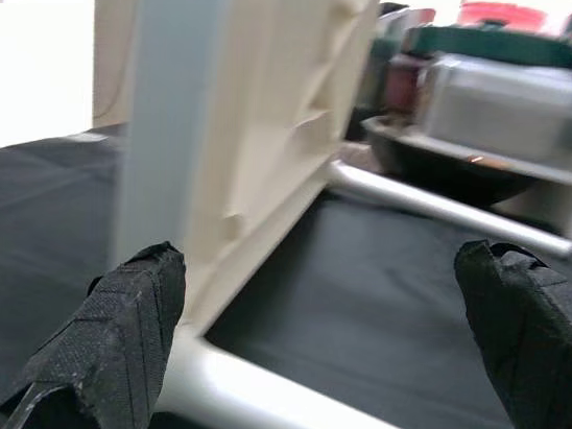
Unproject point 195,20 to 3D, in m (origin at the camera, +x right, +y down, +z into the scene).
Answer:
(-0.027, -0.058, 0.126)

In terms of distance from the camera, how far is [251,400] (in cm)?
19.0

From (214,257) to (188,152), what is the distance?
0.061 metres

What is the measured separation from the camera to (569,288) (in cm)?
7.6

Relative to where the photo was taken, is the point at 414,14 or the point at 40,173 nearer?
the point at 40,173

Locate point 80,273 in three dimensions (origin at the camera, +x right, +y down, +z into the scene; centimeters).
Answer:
(-14.5, 4.2, 29.6)

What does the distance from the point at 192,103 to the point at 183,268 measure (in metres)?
0.061

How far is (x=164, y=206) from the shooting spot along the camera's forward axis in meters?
0.153

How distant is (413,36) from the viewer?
80.1cm

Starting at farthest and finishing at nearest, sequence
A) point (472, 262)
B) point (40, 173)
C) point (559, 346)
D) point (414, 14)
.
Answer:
1. point (414, 14)
2. point (40, 173)
3. point (472, 262)
4. point (559, 346)

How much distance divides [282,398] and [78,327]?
14.6 cm

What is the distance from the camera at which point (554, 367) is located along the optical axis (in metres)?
0.068

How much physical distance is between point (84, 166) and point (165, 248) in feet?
1.465

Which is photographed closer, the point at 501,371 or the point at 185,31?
the point at 501,371

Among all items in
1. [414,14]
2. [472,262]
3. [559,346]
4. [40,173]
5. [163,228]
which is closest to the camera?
[559,346]

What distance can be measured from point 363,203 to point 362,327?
290 mm

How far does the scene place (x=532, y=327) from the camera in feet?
0.242

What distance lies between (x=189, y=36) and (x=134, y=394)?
0.102 m

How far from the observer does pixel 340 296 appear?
0.341 meters

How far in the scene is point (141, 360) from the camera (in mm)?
76

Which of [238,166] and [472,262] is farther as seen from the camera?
[238,166]

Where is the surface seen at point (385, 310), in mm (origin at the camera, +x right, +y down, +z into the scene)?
(80, 77, 336)

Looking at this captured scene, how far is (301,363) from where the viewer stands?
10.11 inches
